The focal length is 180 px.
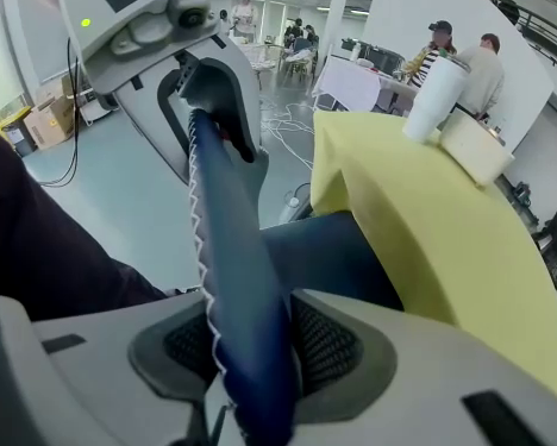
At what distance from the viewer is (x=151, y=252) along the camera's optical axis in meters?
0.885

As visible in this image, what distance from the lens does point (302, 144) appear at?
5.294 ft

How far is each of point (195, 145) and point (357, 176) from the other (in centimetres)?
27.6

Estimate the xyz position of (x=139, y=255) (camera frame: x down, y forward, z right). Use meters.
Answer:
(0.203, 0.861, -0.781)

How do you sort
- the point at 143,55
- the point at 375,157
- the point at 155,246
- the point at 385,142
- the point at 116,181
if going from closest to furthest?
the point at 143,55 → the point at 375,157 → the point at 385,142 → the point at 155,246 → the point at 116,181

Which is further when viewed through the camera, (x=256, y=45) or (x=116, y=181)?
(x=256, y=45)

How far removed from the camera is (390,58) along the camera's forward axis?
2164mm

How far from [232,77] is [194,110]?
0.174ft

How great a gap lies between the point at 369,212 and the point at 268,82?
3361 mm

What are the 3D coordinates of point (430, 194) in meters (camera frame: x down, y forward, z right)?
(-0.046, 0.287, 0.291)

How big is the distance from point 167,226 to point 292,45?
4.067m

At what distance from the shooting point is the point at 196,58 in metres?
0.095

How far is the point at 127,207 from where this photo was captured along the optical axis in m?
0.994

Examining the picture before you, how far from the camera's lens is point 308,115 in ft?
6.564

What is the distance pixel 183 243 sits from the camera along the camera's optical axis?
3.159 feet

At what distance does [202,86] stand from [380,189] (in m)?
0.277

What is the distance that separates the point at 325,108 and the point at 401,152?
86.42 inches

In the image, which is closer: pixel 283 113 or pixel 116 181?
pixel 116 181

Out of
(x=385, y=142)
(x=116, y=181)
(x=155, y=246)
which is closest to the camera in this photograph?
(x=385, y=142)

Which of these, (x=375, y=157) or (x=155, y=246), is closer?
(x=375, y=157)

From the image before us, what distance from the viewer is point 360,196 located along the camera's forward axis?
30.6 cm

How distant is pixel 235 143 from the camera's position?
0.155 m

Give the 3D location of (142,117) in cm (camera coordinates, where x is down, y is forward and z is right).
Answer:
(-7.1, 9.0, -9.3)
